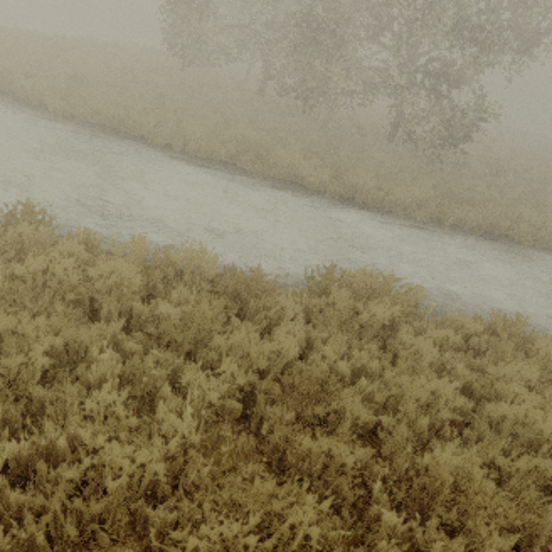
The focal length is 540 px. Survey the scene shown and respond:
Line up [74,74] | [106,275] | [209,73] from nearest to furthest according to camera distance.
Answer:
[106,275] → [74,74] → [209,73]

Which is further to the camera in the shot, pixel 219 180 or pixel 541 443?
pixel 219 180

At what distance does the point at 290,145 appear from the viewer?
1812 cm

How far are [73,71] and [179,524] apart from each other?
18371mm

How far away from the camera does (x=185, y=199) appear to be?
38.2 ft

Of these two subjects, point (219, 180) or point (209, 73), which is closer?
point (219, 180)

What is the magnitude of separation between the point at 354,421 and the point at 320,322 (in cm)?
217

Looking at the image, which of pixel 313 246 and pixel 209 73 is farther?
pixel 209 73

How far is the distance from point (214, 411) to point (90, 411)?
1.18 meters

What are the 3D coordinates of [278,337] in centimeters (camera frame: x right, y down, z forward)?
(0, 73, 620)

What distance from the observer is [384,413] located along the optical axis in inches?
225

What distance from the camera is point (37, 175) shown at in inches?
418

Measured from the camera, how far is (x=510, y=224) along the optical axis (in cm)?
1569

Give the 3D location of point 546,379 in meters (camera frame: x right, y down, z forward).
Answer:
(3.41, 1.36, 7.22)

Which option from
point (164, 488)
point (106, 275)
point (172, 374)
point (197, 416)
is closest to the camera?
point (164, 488)

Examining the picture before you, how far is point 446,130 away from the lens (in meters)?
19.4

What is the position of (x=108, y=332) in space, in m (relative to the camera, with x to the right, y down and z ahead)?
(-1.72, 0.58, 5.30)

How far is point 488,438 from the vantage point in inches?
224

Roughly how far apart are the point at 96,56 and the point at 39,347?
23926 millimetres

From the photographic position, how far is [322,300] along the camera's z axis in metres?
7.26

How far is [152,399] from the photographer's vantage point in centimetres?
505

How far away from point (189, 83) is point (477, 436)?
23.9m

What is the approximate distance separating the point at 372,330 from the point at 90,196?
6155 millimetres
